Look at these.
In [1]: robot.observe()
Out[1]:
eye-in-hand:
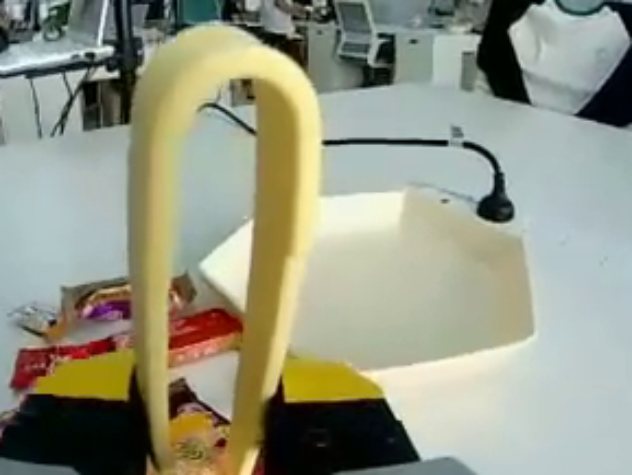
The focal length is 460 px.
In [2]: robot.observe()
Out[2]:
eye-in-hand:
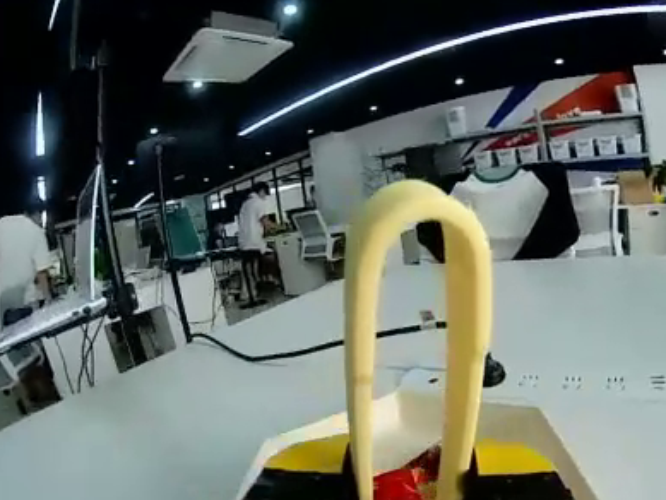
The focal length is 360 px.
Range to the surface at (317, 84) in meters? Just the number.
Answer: 4.46
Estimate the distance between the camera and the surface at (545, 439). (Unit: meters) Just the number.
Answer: 0.17
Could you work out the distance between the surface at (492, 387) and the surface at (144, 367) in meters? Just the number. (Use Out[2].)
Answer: 0.54
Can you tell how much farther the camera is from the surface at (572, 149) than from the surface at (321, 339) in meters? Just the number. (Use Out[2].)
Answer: 3.14
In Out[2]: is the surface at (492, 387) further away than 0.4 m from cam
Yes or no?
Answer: no
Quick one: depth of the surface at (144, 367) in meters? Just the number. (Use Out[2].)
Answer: 0.54
